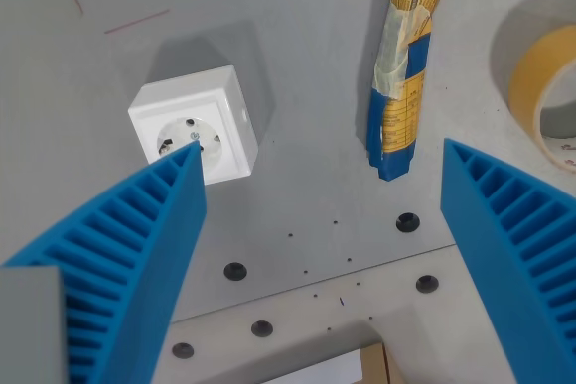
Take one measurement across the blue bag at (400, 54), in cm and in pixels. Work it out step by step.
Real size ≈ 3.2 cm
Endpoints: (378, 50), (426, 60)
Size in pixels = √((426 - 378)² + (60 - 50)²) = 49 px
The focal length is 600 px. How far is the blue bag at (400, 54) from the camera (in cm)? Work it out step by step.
Distance from the camera = focal length · real size / size in pixels = 600 · 3.2 / 49 = 39.2 cm
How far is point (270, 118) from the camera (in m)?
0.42
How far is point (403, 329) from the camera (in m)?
0.51
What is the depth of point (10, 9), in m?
0.38
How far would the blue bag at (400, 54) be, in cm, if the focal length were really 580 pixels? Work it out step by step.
Distance from the camera = focal length · real size / size in pixels = 580 · 3.2 / 49 = 37.9 cm
